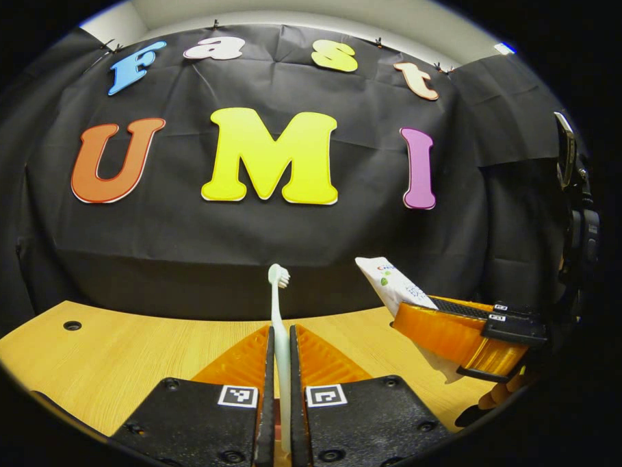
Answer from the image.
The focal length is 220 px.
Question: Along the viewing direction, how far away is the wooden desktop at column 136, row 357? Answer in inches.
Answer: 8.6 in

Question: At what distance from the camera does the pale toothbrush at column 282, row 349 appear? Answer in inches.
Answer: 4.6 in

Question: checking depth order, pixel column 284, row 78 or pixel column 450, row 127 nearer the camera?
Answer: Pixel column 284, row 78

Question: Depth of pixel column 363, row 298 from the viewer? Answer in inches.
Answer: 23.0 in

